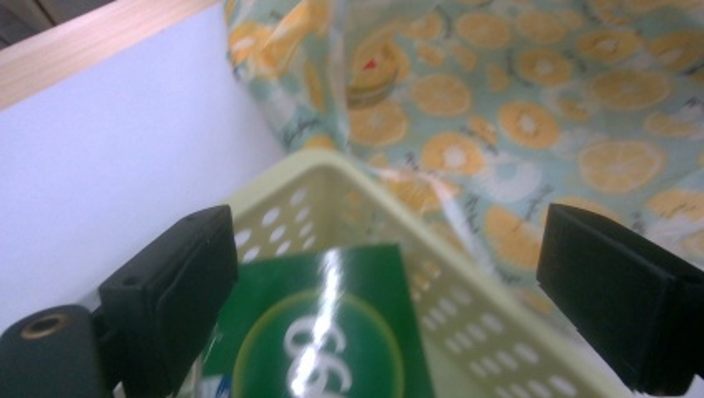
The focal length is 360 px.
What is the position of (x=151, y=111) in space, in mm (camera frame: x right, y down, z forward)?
(-151, -66, 270)

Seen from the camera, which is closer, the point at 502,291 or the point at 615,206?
the point at 502,291

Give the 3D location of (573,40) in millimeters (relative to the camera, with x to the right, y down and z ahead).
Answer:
(198, -143, 320)

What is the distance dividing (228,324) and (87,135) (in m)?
0.219

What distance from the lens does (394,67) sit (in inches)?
10.70

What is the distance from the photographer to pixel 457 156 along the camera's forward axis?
0.839ft

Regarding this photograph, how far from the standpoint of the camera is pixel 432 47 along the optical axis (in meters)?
0.316

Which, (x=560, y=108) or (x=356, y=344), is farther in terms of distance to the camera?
(x=560, y=108)

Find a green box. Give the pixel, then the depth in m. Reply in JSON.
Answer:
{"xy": [324, 330], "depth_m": 0.121}

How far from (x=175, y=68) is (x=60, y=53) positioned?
118 mm

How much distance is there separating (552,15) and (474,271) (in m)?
0.322

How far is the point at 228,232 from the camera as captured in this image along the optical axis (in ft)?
0.282

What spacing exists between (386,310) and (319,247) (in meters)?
0.085

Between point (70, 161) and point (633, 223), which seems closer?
point (633, 223)

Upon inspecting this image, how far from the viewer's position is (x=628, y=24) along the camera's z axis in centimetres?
33.0

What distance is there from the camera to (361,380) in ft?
0.372

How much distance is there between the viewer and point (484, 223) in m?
0.185

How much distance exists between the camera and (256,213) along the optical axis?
0.147 metres
